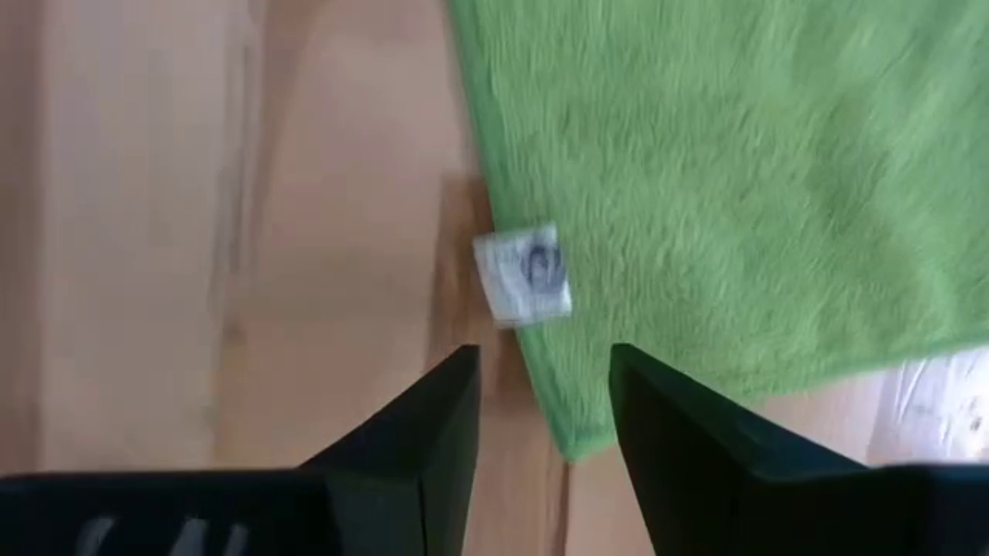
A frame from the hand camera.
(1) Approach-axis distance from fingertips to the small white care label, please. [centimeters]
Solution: The gripper's remaining advance to be level with the small white care label is 1.3 centimetres.
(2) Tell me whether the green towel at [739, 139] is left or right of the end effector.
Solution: To line up with the green towel, the gripper must shift right.
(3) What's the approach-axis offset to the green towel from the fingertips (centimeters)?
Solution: The fingertips would come level with the green towel after a forward move of 2.7 centimetres.
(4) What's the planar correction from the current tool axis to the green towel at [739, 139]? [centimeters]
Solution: The in-plane displacement from the gripper axis to the green towel at [739, 139] amounts to 4.7 centimetres right and 4.5 centimetres up.
